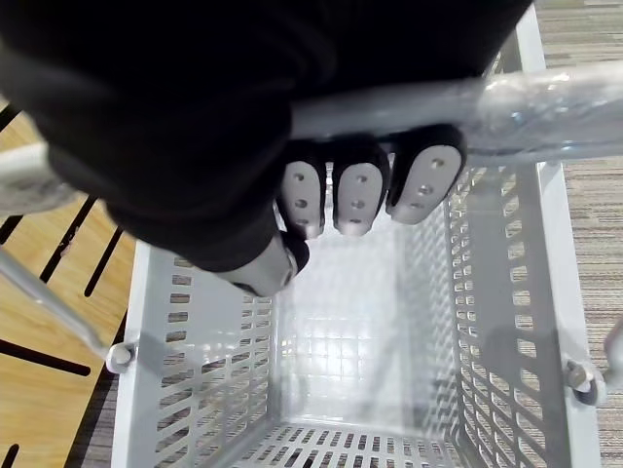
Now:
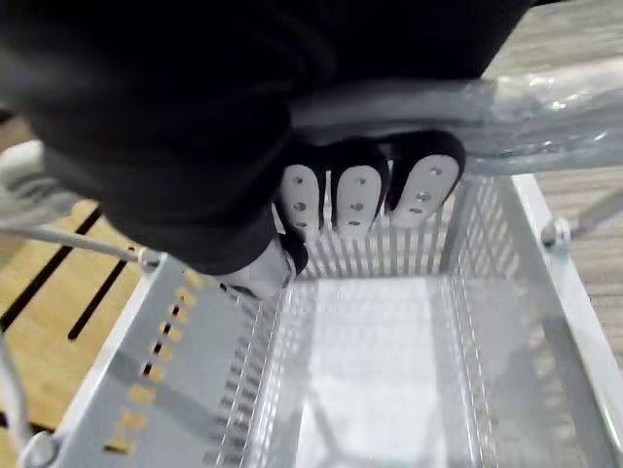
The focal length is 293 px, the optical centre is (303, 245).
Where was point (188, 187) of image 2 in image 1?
on the gripper
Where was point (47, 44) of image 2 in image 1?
on the gripper
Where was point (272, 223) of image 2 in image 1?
on the gripper
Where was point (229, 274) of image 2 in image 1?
on the gripper
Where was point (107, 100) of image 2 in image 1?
on the gripper
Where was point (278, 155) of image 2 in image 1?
on the gripper
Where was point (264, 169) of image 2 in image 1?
on the gripper
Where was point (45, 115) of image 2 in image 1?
on the gripper
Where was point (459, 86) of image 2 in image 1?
on the gripper
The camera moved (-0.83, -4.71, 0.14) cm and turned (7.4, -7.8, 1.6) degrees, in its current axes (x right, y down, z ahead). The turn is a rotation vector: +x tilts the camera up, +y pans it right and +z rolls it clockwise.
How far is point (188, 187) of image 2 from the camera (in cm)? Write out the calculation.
Same point in image 1: it moves with the camera, so can't triangulate
Depth by eye ≈ 5.5 cm
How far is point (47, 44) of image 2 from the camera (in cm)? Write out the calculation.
Same point in image 1: it moves with the camera, so can't triangulate
Depth by eye ≈ 3.5 cm
